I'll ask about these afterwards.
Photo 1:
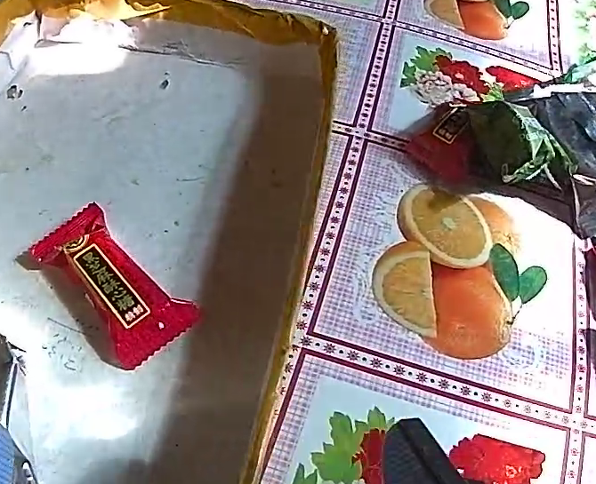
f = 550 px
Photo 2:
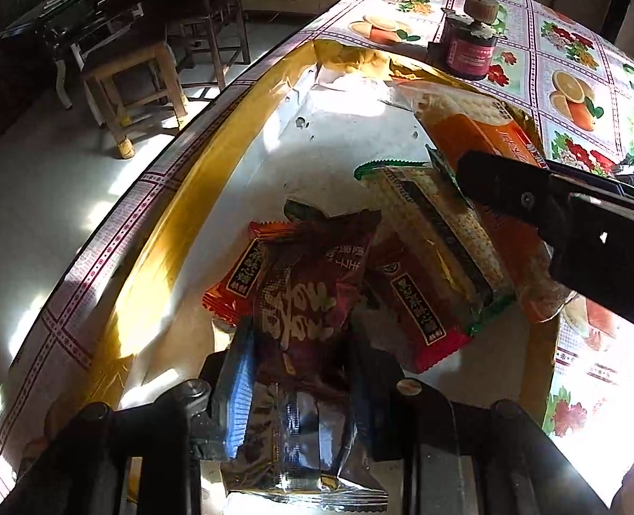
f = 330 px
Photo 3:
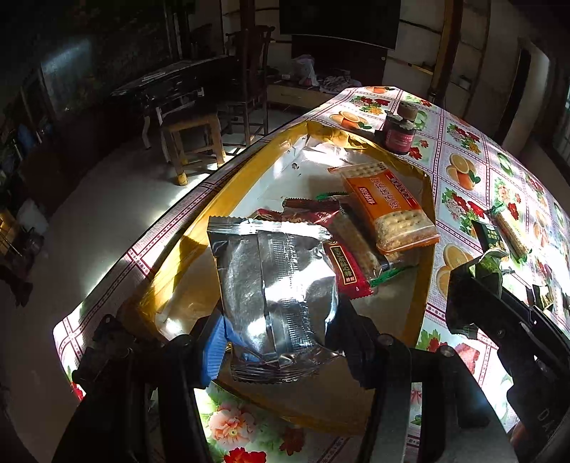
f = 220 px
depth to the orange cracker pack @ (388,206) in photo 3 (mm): 183
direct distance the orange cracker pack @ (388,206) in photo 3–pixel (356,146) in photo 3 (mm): 130
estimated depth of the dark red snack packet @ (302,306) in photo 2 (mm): 106
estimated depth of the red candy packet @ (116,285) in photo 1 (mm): 196
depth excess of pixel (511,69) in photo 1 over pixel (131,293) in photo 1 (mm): 144
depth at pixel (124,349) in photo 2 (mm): 124
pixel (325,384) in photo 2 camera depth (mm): 104
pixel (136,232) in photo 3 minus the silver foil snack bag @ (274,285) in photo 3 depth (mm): 1084
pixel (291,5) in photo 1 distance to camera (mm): 358
